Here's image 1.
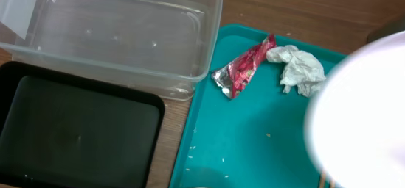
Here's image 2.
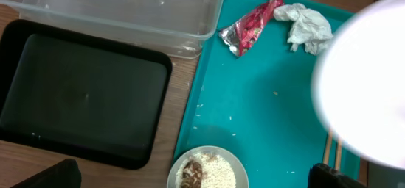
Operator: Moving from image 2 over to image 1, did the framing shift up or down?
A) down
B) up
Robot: B) up
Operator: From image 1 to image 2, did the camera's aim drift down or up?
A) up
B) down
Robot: B) down
